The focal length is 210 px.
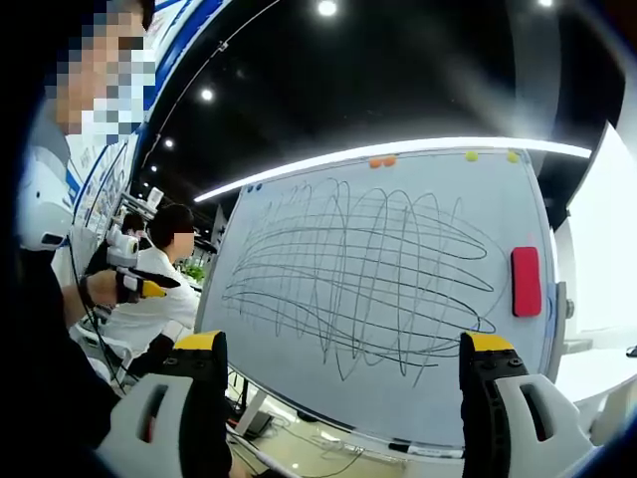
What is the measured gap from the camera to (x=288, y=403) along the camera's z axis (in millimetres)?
327

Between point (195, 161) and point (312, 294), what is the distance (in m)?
3.935

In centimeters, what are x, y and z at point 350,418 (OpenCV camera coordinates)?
(2.5, 31.7, 27.6)

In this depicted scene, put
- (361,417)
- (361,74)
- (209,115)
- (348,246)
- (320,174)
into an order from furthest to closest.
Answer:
1. (209,115)
2. (361,74)
3. (320,174)
4. (348,246)
5. (361,417)

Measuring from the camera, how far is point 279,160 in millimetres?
2863

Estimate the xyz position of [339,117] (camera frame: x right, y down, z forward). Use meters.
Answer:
(0.034, -1.411, 2.077)

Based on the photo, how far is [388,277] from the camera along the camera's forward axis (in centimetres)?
37.0

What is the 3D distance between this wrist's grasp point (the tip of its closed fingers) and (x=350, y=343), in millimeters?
251

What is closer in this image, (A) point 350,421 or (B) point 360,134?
(A) point 350,421

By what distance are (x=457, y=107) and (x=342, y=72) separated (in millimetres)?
1184

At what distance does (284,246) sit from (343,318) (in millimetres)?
235

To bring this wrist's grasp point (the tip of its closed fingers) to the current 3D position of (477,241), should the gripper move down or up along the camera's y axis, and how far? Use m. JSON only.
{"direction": "up", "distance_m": 0.056}

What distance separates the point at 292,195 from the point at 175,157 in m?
4.034

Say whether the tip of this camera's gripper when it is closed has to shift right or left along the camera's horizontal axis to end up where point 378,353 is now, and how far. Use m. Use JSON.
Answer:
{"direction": "right", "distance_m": 0.060}

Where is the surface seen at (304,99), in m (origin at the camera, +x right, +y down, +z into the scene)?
(-0.365, -1.588, 1.926)

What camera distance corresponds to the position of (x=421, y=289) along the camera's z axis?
336 mm

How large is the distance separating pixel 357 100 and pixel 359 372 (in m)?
2.288

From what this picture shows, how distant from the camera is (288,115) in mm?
2151

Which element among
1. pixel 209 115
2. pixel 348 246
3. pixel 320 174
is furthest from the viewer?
pixel 209 115

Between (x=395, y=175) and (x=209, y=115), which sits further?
(x=209, y=115)

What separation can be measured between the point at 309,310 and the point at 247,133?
9.453 feet

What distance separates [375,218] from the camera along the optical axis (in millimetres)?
432

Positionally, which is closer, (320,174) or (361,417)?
(361,417)

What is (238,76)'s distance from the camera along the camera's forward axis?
164.5 centimetres

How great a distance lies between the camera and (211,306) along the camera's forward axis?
53.3 cm

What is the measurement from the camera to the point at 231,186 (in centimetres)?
321.2

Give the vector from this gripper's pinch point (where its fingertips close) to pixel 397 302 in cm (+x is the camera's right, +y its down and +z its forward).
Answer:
(9.4, 5.0, 21.6)
